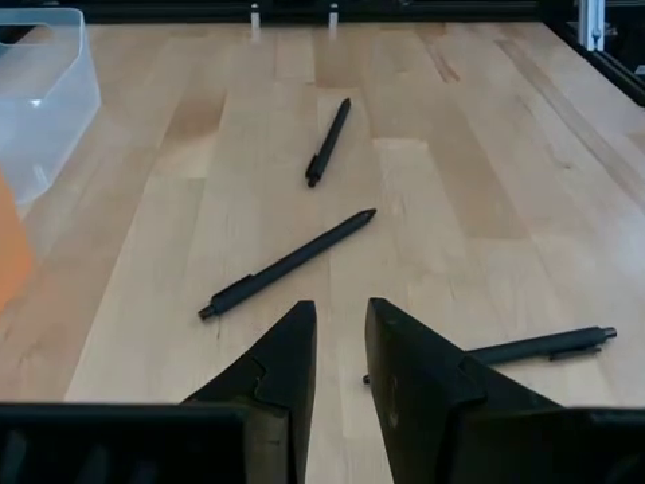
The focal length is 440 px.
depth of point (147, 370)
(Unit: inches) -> 9 inches
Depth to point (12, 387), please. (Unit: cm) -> 21 centimeters
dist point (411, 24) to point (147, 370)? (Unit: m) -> 0.55 meters
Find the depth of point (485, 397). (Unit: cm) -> 6 centimeters
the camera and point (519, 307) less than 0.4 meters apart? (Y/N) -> Y
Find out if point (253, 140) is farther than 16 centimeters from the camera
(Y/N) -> Y
